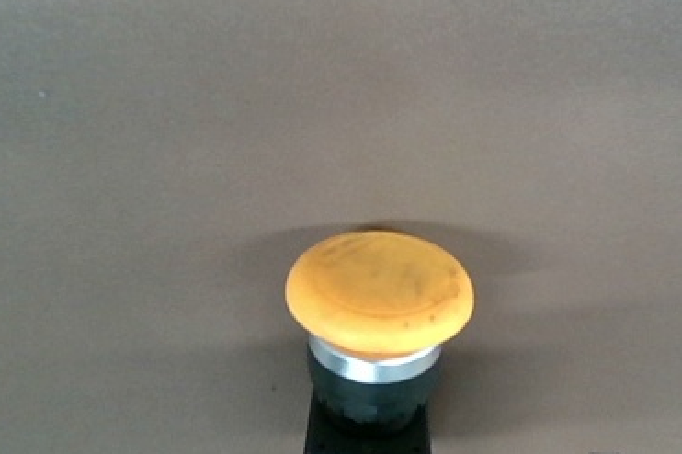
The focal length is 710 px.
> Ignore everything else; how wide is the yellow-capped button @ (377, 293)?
3.9 cm
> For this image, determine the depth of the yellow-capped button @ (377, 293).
14.6 cm
